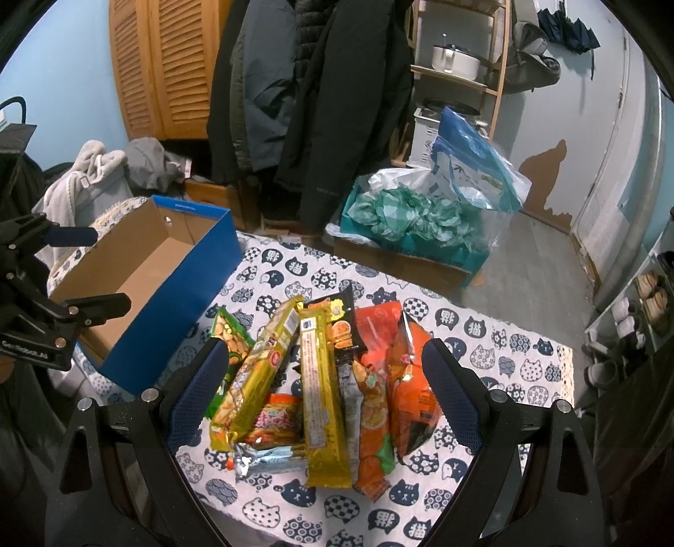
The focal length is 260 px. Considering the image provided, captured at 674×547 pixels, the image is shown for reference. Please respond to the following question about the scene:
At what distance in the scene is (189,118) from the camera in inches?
28.68

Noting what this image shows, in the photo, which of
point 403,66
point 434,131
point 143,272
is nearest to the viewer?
point 143,272

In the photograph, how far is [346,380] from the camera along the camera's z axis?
0.26 meters

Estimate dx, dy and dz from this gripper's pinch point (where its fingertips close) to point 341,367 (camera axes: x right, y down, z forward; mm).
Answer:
(18, 80, 174)

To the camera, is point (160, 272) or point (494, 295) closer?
point (160, 272)

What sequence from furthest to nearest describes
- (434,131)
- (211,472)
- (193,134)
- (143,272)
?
(193,134) > (434,131) > (143,272) > (211,472)

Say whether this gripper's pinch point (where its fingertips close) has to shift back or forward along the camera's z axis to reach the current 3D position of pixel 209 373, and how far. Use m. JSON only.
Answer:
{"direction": "back", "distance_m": 0.041}

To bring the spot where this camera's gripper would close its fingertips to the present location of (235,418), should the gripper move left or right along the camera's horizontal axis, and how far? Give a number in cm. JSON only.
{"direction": "left", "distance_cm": 9.3}

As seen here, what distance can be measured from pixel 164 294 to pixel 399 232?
403 millimetres

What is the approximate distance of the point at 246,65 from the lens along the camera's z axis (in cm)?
47.0

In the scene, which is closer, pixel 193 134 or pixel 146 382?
pixel 146 382

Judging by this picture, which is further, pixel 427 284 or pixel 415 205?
pixel 427 284

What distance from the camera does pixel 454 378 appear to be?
77mm

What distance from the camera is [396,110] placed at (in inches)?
21.69

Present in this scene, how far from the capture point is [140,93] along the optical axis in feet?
2.25

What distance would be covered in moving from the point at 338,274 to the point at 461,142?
327 mm

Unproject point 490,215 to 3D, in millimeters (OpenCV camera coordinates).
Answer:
(306, -107, 408)

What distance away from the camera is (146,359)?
0.27 m

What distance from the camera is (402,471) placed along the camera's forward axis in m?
0.24

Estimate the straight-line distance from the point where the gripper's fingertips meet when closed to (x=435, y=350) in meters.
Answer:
0.06

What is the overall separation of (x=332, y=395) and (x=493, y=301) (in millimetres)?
885

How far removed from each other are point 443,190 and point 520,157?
1147 millimetres

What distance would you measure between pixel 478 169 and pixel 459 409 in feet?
1.52

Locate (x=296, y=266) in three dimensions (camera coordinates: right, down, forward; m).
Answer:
(-0.049, -0.010, 0.433)

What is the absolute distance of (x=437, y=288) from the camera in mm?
608

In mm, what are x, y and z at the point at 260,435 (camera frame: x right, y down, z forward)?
(-71, 178, 237)

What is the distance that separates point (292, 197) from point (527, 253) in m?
1.17
